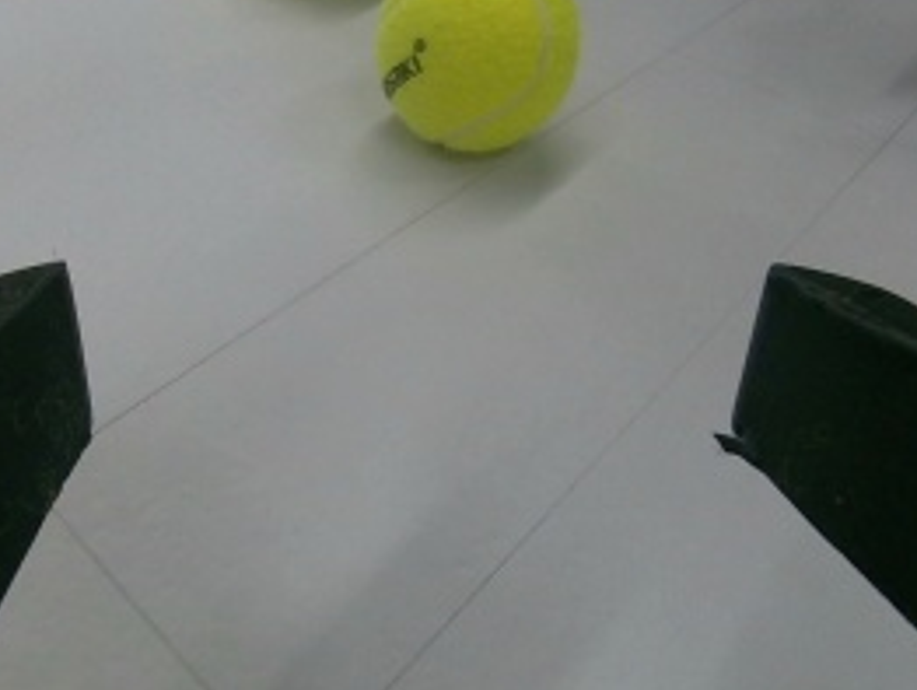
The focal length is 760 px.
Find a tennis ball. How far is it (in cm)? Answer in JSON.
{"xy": [481, 19], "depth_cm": 22.1}
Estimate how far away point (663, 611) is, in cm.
16.0
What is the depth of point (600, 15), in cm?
34.6
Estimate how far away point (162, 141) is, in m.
0.264
